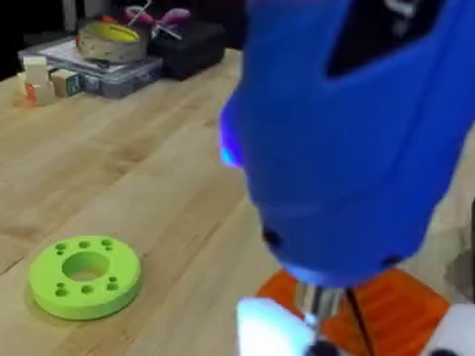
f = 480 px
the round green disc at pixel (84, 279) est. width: 8.6 cm
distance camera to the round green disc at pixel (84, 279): 40.1 cm
